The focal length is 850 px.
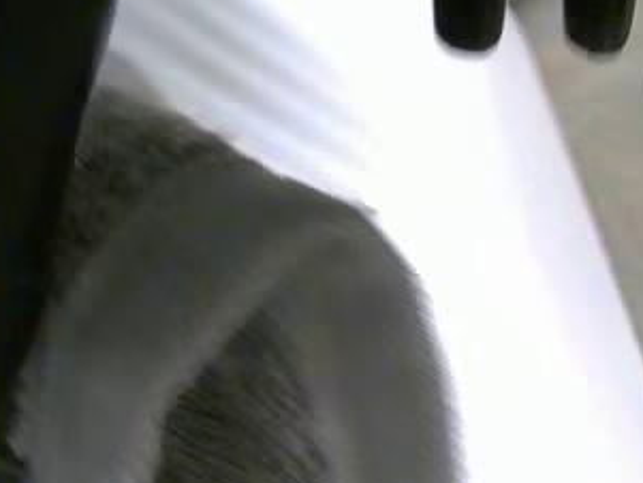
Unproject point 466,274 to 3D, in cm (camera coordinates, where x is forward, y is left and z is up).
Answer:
(47.3, -8.2, -1.9)

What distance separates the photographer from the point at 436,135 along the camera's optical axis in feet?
1.751

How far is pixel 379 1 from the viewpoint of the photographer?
22.19 inches

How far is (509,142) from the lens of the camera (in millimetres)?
640

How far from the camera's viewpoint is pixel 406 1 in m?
0.609

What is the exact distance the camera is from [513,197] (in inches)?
23.17

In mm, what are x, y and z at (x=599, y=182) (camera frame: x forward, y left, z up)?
(729, -245, 53)

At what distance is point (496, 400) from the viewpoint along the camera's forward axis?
0.426 metres

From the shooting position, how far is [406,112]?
0.514 metres

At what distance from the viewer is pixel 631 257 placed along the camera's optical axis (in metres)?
0.682

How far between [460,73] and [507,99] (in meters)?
0.081

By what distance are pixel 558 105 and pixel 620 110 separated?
0.213ft

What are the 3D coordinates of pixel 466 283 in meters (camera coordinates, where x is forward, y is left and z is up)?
(0.467, -0.081, -0.023)

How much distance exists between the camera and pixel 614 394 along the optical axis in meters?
0.555
